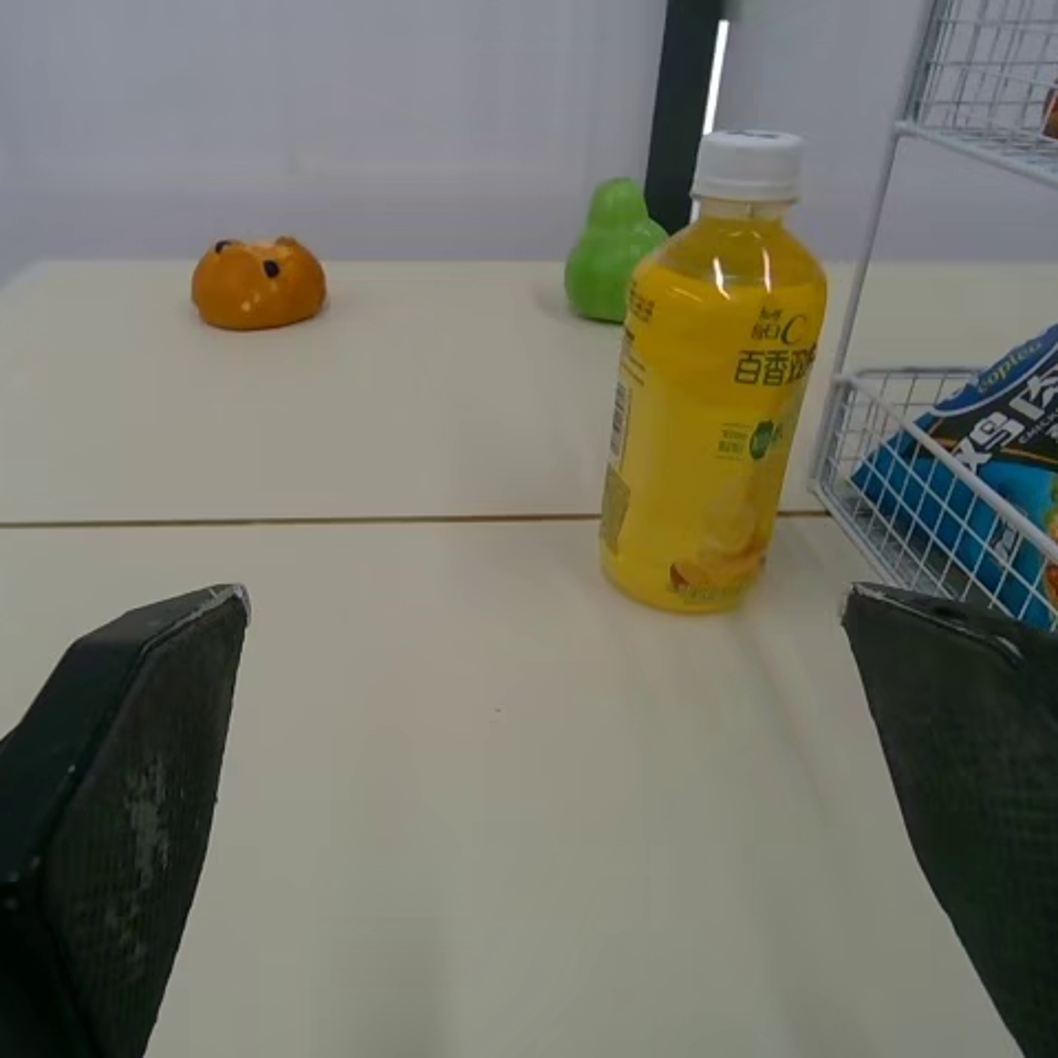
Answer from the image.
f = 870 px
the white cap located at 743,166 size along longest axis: 3 centimeters
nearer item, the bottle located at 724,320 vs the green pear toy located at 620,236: the bottle
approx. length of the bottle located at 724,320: 15 centimeters
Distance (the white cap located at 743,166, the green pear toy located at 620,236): 31 centimeters
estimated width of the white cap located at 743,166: 2 centimeters
